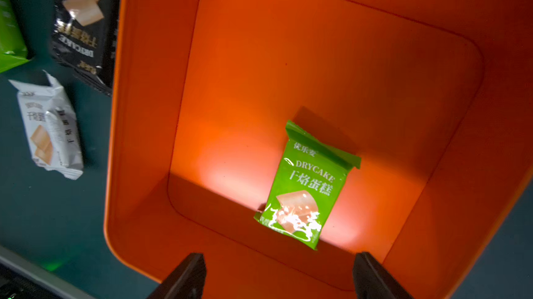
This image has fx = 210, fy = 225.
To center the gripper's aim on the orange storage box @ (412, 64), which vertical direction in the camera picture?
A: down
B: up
B
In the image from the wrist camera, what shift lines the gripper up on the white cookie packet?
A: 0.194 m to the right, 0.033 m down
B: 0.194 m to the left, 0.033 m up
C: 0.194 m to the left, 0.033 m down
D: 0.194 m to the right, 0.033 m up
B
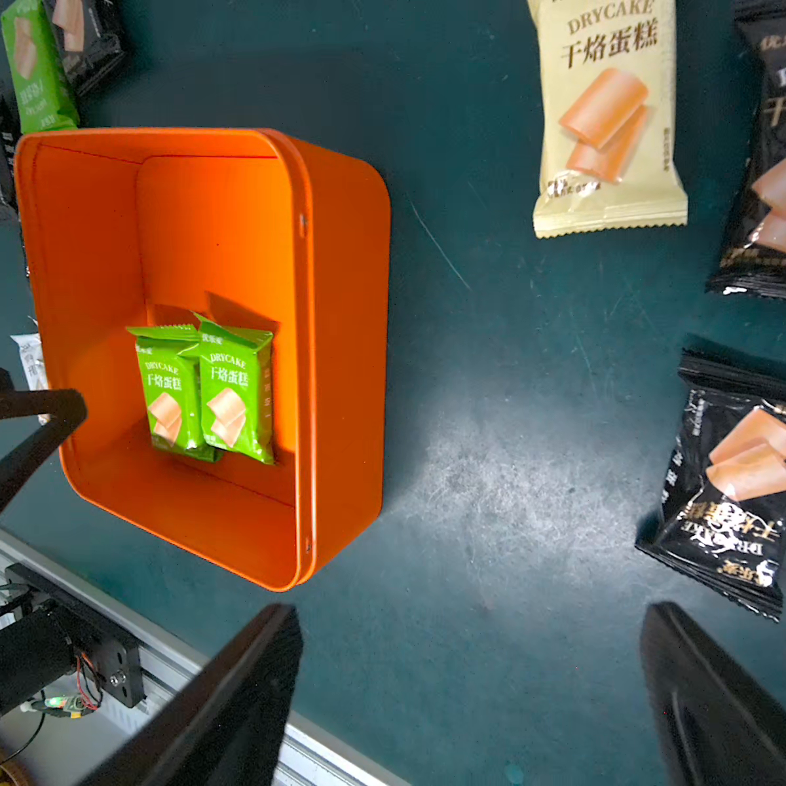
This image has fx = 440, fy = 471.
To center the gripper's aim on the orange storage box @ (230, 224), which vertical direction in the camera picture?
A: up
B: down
A
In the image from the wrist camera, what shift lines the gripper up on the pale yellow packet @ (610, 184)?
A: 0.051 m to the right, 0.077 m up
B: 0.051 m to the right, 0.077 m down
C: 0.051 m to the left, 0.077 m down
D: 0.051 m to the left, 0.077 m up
A
